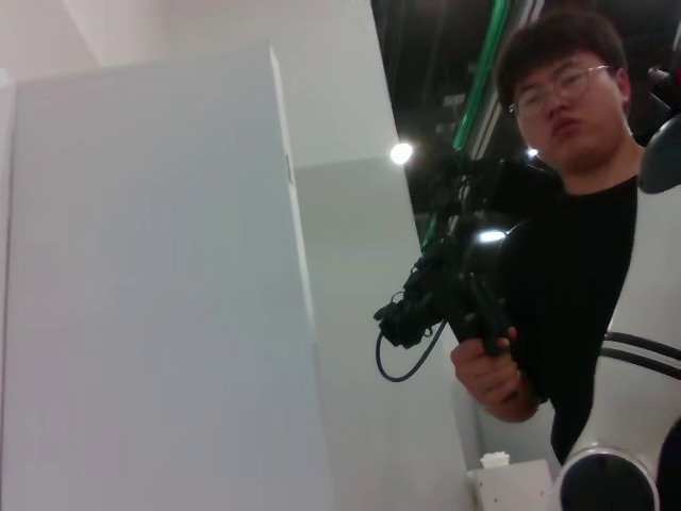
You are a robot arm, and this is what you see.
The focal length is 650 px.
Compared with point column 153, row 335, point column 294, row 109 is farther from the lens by 1.38 m.
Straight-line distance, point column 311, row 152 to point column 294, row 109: 0.18 m.
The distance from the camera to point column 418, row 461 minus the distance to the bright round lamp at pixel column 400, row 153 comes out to -0.33 m.
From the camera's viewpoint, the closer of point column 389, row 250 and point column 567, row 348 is point column 567, row 348.
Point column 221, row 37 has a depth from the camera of 2.31 m.
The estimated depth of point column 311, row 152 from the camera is 2.13 m.
